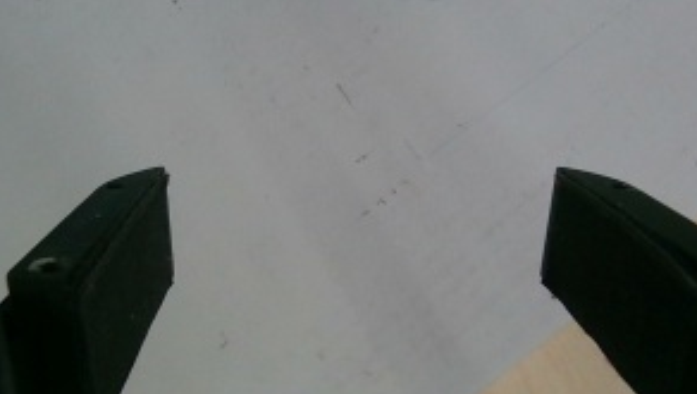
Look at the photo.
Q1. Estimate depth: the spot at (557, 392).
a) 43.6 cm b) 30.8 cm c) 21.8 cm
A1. b)

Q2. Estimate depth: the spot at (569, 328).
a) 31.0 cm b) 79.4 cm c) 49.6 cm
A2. a)

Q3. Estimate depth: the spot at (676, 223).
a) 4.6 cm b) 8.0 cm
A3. b)

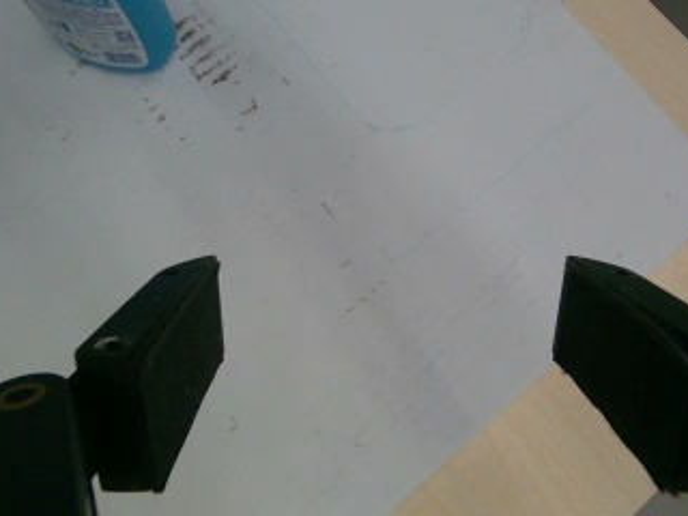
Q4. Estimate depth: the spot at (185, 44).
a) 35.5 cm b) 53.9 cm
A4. a)

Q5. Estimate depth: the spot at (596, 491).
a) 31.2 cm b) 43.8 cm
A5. a)

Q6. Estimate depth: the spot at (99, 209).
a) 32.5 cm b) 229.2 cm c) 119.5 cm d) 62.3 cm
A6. a)

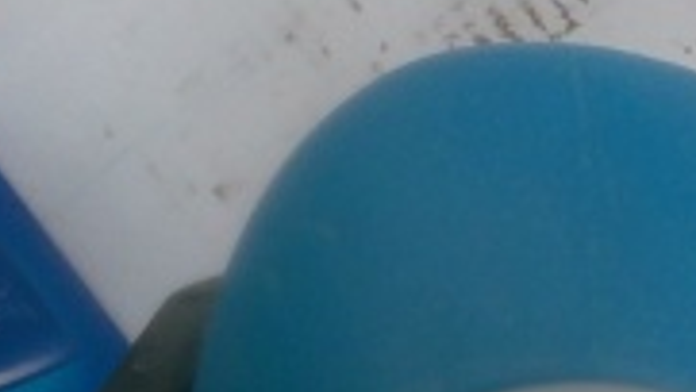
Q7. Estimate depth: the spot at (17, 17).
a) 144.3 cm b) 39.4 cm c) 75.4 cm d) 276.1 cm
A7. b)

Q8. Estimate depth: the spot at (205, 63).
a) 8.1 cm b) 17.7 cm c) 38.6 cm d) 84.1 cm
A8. c)

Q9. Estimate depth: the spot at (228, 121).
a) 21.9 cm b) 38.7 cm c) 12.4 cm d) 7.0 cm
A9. b)

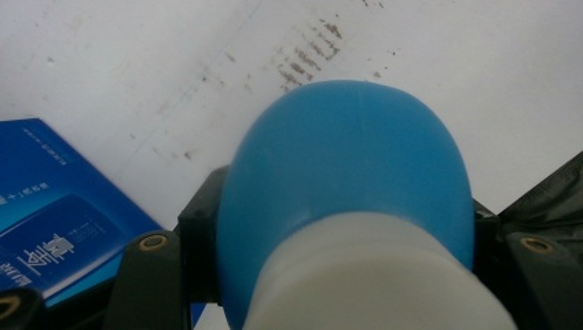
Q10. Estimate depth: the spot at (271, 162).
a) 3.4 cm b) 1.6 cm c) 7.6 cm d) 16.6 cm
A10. c)

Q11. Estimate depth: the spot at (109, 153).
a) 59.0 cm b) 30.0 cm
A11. b)

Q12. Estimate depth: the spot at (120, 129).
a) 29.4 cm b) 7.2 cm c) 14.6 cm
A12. a)

